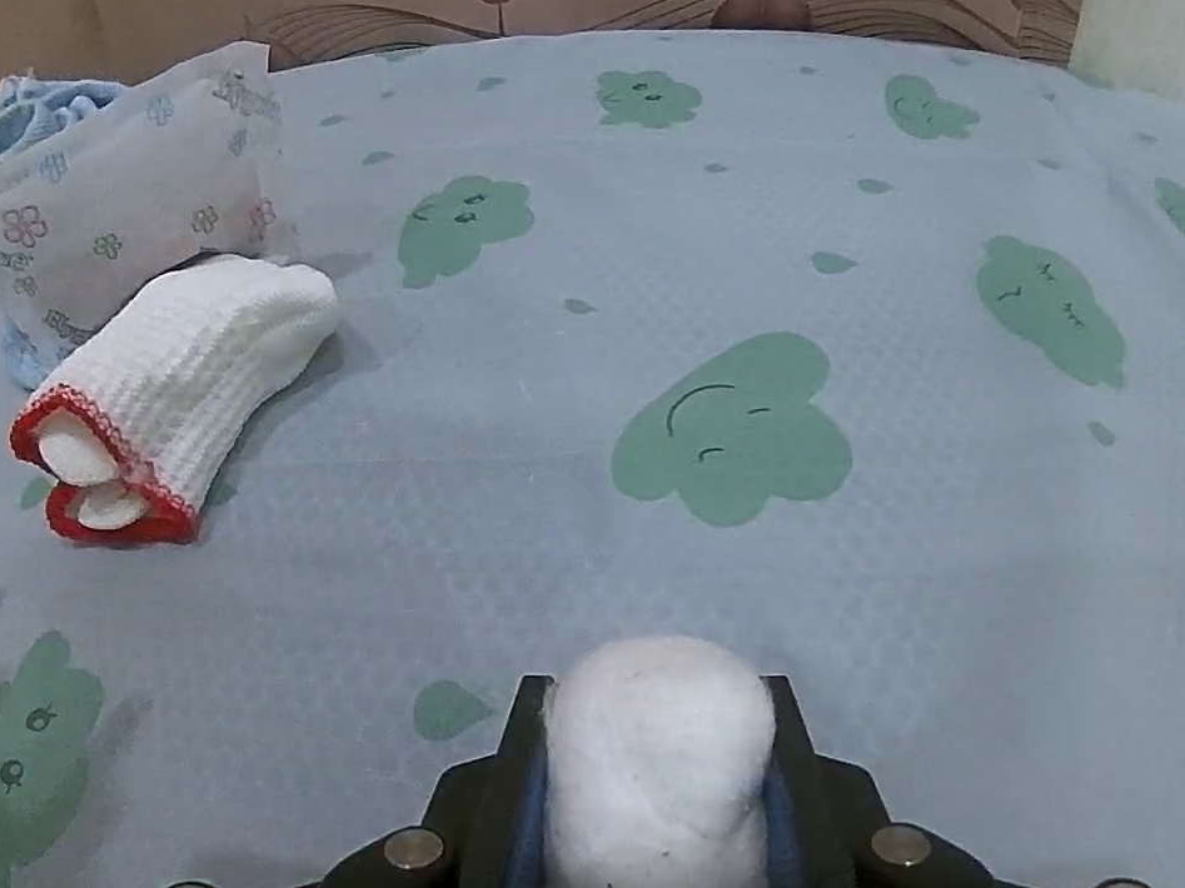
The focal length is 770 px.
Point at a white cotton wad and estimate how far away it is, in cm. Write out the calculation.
Location: (657, 738)
Edge pixels: (547, 799), (760, 799)
Apparent size = 760 − 547 = 213 px
True size ≈ 2.7 cm
Depth = focal length × true size ÷ apparent size = 770 × 2.7 ÷ 213 = 9.8 cm
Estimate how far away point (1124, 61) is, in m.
0.328
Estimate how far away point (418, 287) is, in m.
0.208
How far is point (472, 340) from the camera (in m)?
0.190
